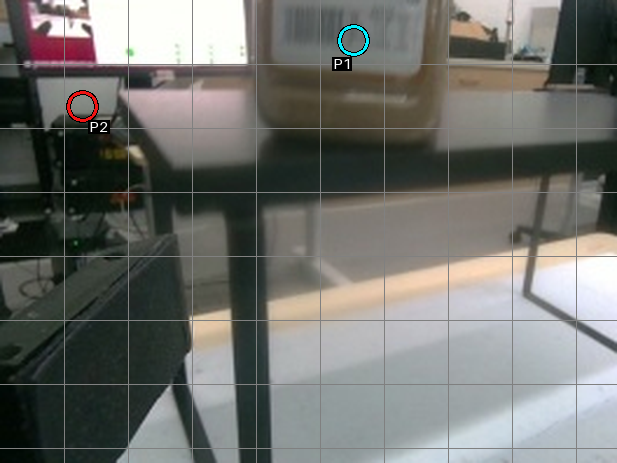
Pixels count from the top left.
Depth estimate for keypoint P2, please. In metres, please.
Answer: 2.84 m.
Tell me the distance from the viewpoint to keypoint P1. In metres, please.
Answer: 0.16 m.
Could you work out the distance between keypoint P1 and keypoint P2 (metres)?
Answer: 2.98 m.
